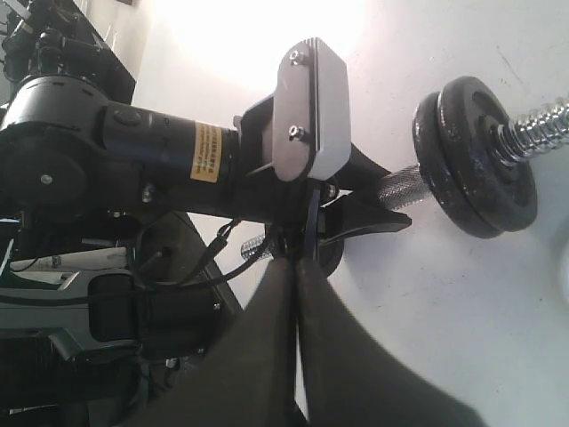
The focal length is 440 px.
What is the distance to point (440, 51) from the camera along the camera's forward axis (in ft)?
1.14

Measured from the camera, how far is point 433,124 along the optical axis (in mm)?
227

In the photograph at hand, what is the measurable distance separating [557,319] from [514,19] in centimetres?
19.8

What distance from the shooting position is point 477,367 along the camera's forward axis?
0.29 meters

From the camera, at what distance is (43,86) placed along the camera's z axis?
9.81 inches

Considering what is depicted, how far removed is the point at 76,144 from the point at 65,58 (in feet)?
3.75

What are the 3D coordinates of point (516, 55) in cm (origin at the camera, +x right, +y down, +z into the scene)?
(15.7, -9.4, 29.8)

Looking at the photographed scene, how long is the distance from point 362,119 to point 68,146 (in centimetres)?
25.7

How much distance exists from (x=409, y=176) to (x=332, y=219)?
59 millimetres

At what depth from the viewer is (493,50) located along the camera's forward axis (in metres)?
0.31

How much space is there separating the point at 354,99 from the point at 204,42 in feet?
1.29

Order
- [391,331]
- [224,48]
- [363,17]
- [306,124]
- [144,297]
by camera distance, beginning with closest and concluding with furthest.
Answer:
[306,124]
[391,331]
[363,17]
[144,297]
[224,48]

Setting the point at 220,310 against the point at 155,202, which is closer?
the point at 155,202

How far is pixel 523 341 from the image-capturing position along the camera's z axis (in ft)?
0.90

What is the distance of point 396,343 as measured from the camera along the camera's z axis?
13.69 inches

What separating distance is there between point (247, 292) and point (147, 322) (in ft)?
0.39

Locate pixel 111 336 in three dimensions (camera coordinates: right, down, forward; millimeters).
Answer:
(-191, 158, 492)

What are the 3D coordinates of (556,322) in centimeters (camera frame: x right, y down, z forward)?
(16.1, 7.5, 26.0)

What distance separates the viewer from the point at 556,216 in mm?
266

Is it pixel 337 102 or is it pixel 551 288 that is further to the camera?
pixel 551 288

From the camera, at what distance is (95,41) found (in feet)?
4.56

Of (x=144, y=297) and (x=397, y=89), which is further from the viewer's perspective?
(x=144, y=297)

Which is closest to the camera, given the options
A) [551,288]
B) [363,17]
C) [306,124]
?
[306,124]
